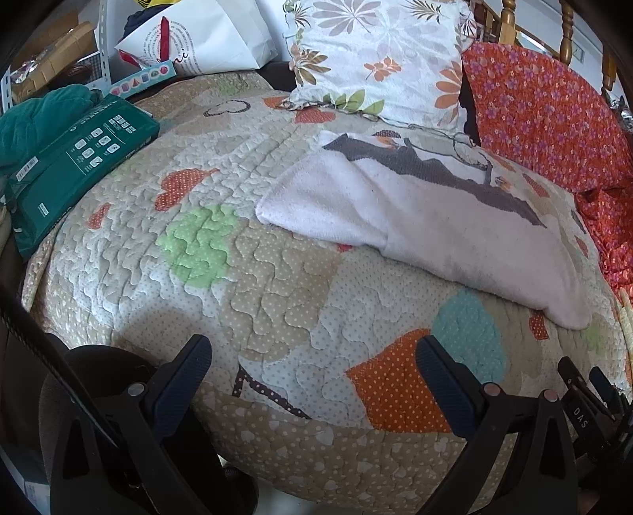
Along the camera's viewing axis, the pale pink folded garment near [427, 222] is 8.4 in out.
Measured from the camera, the patchwork quilt near [245, 253] is 7.9 in away.
The z-distance from the camera to the spot at [395, 287] is 7.7 in.
The spot at [133, 254] has a depth from the camera of 7.6 in.
From the viewpoint of this photo, the spot at [383, 296] is 7.6 in away.
Comparing the spot at [198, 372] with the spot at [335, 307], the object at greater depth is the spot at [335, 307].
